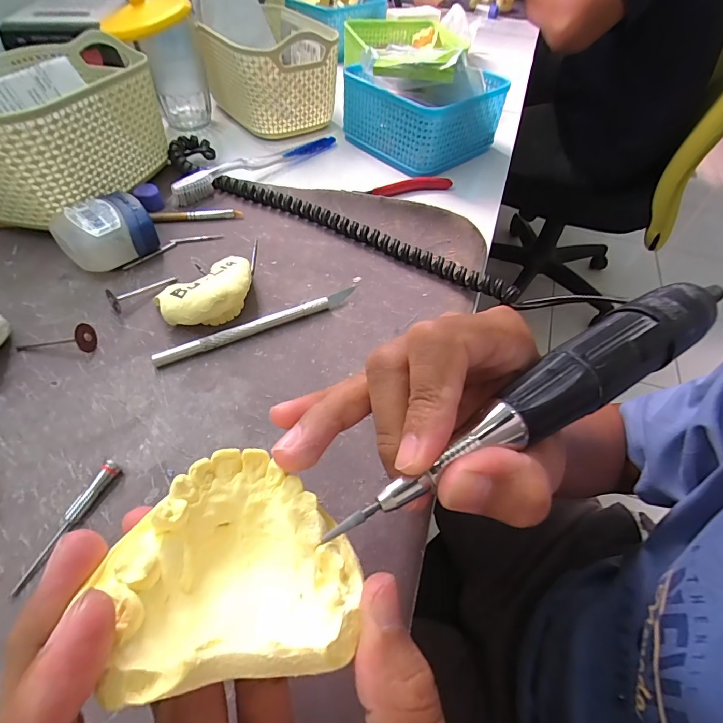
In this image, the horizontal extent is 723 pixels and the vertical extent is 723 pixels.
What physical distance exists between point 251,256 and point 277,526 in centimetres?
24.0

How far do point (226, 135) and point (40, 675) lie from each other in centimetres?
48.7

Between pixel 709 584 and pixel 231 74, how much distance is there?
1.844ft

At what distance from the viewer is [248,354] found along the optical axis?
0.252 metres

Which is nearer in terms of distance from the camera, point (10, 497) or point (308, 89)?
point (10, 497)

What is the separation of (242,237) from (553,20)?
0.846 m

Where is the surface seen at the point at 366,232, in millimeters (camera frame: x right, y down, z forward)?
(4, -104, 320)

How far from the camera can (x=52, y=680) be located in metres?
0.076

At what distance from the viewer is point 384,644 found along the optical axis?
10.1 cm

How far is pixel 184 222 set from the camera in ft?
1.091

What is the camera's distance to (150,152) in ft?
1.144

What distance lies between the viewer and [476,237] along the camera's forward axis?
322 mm

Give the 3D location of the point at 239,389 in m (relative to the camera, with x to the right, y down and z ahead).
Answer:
(-0.072, 0.016, 0.235)

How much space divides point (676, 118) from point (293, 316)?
1.182 metres

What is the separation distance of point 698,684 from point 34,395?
1.284 ft

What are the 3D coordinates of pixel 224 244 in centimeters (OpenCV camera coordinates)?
(-10.9, -9.3, 31.6)

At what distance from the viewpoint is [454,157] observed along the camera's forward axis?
1.327 feet

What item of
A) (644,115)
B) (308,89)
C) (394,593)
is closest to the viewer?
(394,593)

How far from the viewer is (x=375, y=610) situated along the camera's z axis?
10.5 cm

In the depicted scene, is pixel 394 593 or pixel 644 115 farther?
pixel 644 115

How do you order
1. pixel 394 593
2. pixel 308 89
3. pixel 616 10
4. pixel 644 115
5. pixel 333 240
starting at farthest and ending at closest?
1. pixel 644 115
2. pixel 616 10
3. pixel 308 89
4. pixel 333 240
5. pixel 394 593

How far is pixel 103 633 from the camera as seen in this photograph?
8.4cm

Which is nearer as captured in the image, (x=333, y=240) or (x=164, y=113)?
(x=333, y=240)
